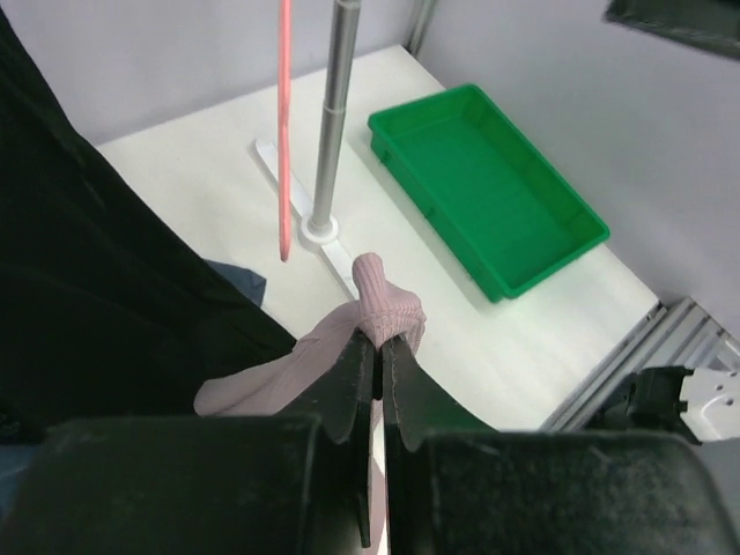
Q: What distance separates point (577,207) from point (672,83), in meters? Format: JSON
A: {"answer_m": 0.214}
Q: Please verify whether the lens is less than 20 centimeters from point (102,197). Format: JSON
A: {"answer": false}
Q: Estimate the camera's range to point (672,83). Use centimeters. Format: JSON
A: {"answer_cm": 63.8}
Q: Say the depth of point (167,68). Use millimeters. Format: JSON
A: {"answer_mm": 655}
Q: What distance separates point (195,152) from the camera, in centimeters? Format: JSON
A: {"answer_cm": 69.9}
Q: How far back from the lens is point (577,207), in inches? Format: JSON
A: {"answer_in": 29.5}
